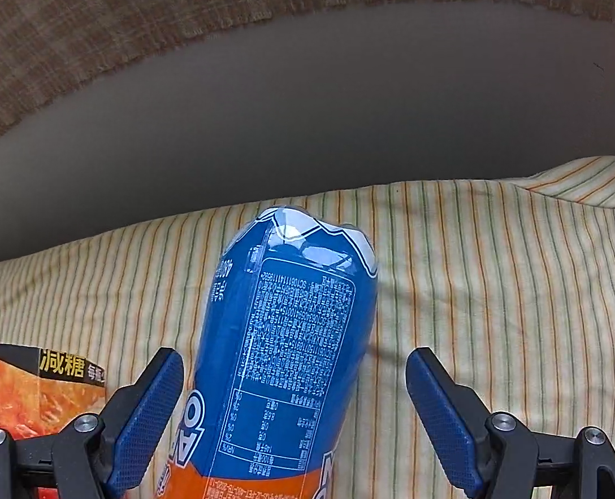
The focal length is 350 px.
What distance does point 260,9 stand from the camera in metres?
0.18

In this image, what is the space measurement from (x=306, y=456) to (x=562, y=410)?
4.92 inches

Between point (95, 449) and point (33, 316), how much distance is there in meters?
0.20

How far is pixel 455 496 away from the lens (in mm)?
117

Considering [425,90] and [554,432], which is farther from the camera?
[425,90]

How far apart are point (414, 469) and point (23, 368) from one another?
0.18m

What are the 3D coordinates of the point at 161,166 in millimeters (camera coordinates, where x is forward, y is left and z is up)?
(293, 133, 77)

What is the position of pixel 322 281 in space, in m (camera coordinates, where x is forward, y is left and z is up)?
(0.112, -0.005, -0.010)

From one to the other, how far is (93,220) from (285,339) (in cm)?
34.1

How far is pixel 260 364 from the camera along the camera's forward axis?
0.330 ft

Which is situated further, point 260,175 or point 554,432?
point 260,175

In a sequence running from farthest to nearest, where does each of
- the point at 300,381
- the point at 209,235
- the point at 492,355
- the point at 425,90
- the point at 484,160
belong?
the point at 484,160 > the point at 425,90 > the point at 209,235 > the point at 492,355 > the point at 300,381

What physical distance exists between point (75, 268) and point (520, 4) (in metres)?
0.37

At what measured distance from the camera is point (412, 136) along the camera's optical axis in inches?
11.03

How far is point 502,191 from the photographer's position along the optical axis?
0.17 metres

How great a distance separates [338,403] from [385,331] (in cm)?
5.5

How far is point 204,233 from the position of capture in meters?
0.20

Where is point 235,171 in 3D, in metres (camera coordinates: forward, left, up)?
(0.305, 0.064, 0.071)

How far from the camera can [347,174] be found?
314mm

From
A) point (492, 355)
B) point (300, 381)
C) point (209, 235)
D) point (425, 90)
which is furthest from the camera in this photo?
point (425, 90)

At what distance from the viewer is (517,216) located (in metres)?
0.16

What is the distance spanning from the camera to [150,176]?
0.30 meters
